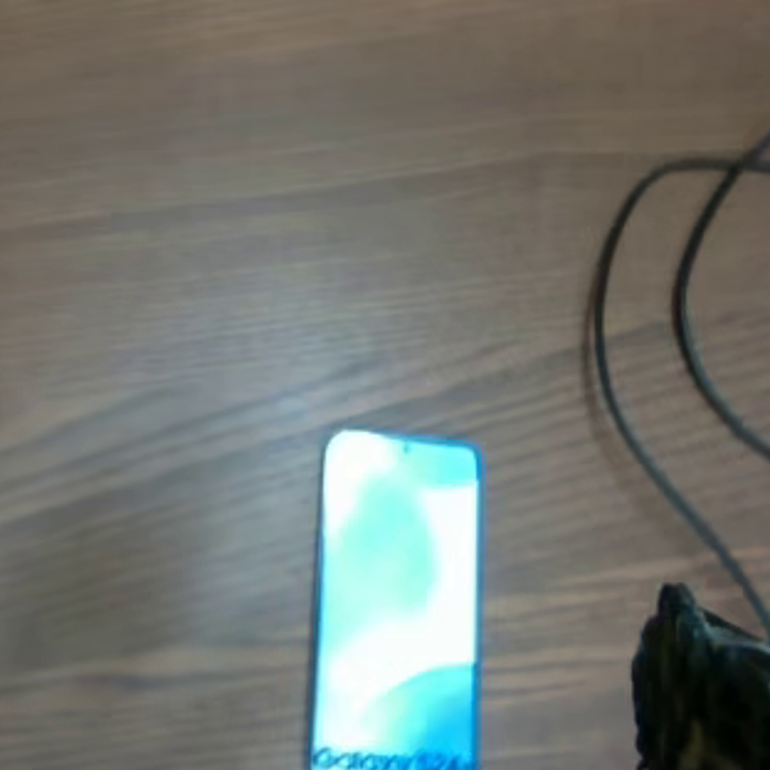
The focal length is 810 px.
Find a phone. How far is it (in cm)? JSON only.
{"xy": [393, 736], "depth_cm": 35.4}
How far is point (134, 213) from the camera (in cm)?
41.0
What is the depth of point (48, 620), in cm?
36.1
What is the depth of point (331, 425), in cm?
39.4
